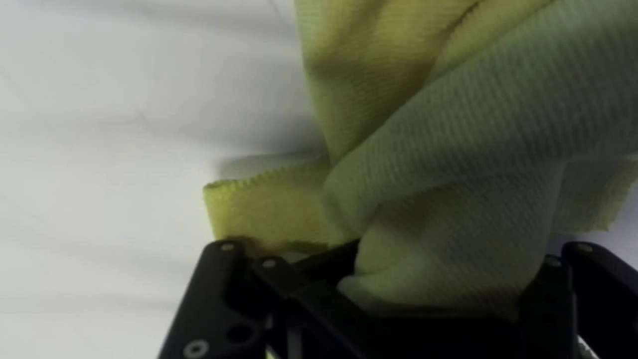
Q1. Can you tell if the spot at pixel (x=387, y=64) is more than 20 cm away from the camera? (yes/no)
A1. No.

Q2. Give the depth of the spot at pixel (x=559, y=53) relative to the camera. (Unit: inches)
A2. 3.0 in.

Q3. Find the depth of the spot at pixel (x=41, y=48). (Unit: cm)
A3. 12.9 cm.

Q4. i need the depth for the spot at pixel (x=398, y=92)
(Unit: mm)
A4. 113 mm.

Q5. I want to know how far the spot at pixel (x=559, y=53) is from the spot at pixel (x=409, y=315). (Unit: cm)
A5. 7.1 cm.

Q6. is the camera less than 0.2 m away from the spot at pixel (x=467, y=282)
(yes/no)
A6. Yes.

